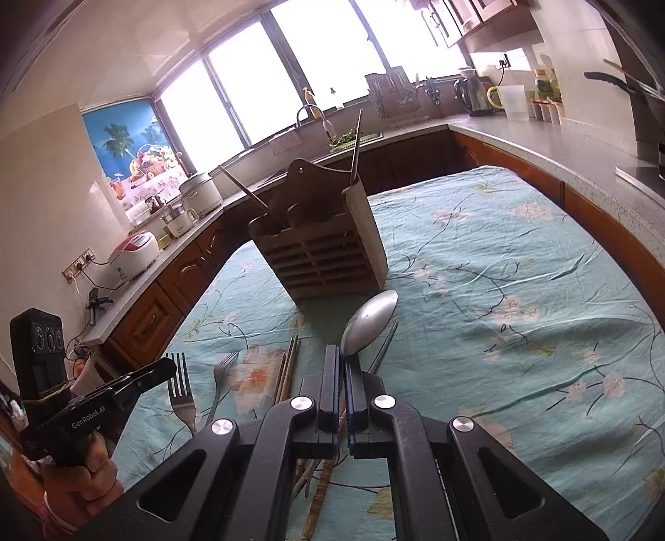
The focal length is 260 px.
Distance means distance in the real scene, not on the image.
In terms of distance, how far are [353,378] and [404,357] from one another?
14.6 centimetres

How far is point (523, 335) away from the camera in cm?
17.8

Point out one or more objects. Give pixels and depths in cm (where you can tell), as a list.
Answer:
- metal spoon (370, 322): 10.7 cm
- fork (179, 378)
- slatted wooden utensil holder (320, 258): 29.9 cm
- rice cooker (133, 254): 98.1 cm

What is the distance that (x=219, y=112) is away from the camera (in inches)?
66.88

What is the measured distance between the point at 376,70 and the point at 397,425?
2.081 m

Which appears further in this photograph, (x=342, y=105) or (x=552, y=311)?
(x=342, y=105)

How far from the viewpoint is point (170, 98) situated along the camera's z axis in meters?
1.578

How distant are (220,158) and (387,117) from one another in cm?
153.5

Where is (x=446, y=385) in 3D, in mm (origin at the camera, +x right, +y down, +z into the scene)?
(89, 82, 184)

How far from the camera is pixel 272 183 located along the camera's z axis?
1297 millimetres

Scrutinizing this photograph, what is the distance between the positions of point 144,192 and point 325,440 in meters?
2.193

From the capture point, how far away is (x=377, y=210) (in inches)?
19.90

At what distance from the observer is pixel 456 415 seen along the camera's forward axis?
0.161 metres

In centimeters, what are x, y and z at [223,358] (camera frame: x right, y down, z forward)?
(-16.2, 10.5, 32.9)

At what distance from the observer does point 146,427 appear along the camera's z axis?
265mm

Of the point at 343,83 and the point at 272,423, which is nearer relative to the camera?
the point at 272,423

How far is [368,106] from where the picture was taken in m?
1.437

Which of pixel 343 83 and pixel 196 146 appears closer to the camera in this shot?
pixel 343 83
